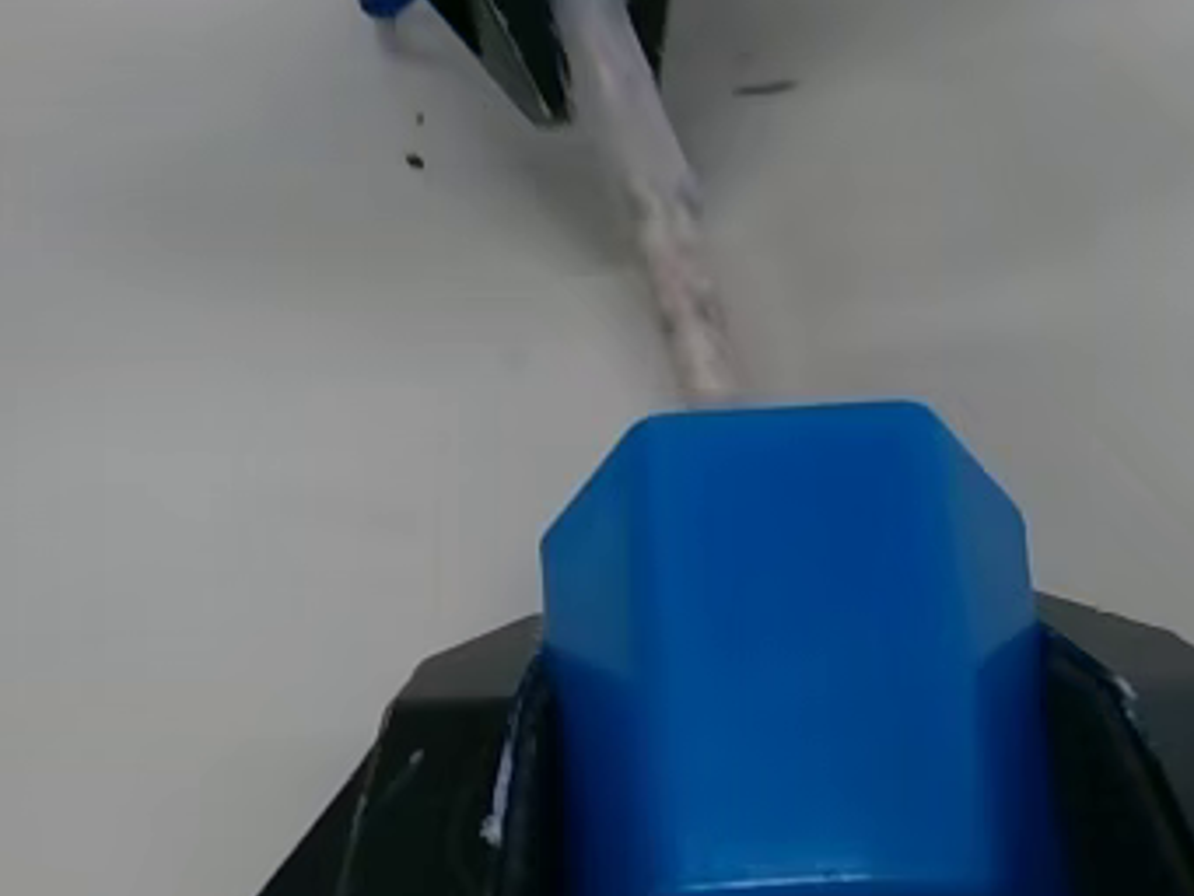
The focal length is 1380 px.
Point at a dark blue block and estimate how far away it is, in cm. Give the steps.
Pixel: (793, 607)
Edges: (560, 723), (1038, 686)
Span in pixels = √((1038 - 560)² + (723 - 686)²) = 479 px
True span ≈ 2.8 cm
Distance = focal length · true span / span in pixels = 1380 · 2.8 / 479 = 8.1 cm
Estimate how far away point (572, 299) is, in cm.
12.1
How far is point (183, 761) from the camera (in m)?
0.101
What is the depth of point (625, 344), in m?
0.118
